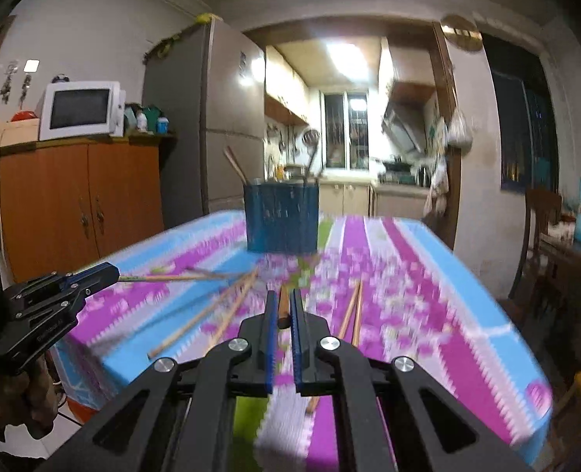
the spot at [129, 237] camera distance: 90cm
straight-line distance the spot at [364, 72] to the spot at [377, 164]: 140cm
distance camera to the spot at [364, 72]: 254cm
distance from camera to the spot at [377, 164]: 331cm
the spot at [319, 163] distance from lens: 368cm
